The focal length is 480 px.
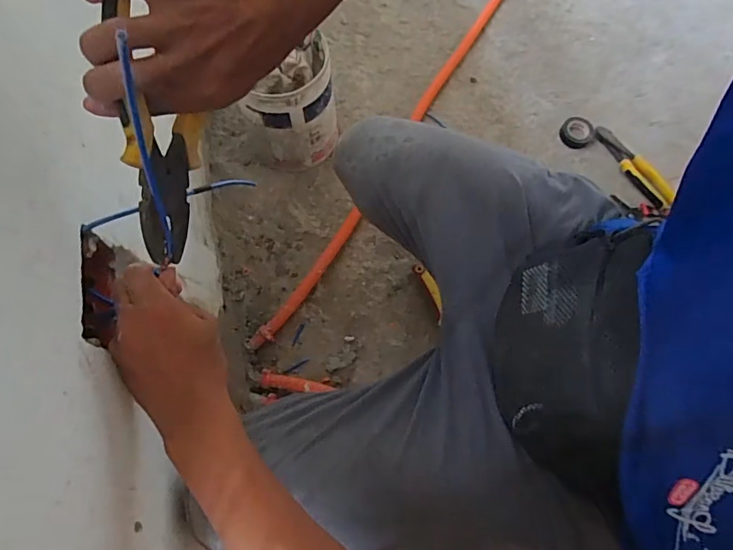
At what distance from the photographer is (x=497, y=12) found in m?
1.037

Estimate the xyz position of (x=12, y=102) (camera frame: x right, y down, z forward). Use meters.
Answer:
(-0.219, -0.107, 0.295)

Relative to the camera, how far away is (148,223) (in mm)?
335

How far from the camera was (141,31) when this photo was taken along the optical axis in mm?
283

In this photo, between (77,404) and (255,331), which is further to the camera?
(255,331)

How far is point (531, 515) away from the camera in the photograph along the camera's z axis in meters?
0.411

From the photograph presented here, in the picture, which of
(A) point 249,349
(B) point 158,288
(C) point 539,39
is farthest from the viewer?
(C) point 539,39

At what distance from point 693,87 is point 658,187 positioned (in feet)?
1.062

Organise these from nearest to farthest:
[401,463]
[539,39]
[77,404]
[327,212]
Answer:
[77,404] < [401,463] < [327,212] < [539,39]

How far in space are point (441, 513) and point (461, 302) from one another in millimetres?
208

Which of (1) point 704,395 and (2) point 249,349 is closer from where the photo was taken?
(1) point 704,395

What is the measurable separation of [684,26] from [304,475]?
1202 mm

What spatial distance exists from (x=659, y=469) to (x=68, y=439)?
371 millimetres

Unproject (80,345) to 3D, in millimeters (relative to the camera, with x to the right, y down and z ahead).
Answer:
(-187, 46, 311)

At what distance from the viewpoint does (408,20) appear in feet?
3.419

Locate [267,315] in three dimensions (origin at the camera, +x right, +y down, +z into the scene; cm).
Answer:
(-16.8, 6.9, 80.9)

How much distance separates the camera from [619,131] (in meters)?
0.934

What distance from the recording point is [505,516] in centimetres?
40.9

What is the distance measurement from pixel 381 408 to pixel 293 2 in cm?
33.6

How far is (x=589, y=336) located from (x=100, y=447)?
37.3cm

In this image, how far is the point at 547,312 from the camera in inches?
17.21

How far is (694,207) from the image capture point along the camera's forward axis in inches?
12.56

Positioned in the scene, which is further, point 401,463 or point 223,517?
point 401,463
